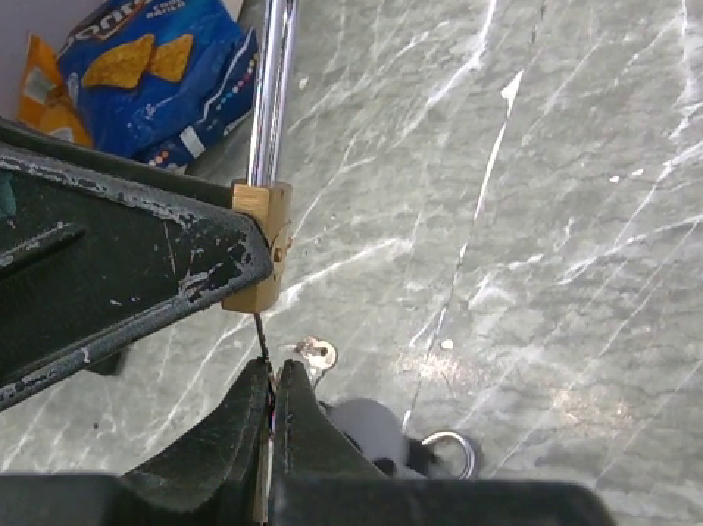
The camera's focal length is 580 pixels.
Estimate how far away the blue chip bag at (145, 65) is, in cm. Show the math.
True size ≈ 15.8 cm
Endpoints: (83, 118), (221, 2)
Size in pixels = sqrt((221 - 83)^2 + (118 - 2)^2) = 180 px
Depth = focal length * true size / size in pixels = 580 * 15.8 / 180 = 50.9 cm
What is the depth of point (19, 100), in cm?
58.1
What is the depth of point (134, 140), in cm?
43.8
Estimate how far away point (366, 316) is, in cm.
36.0
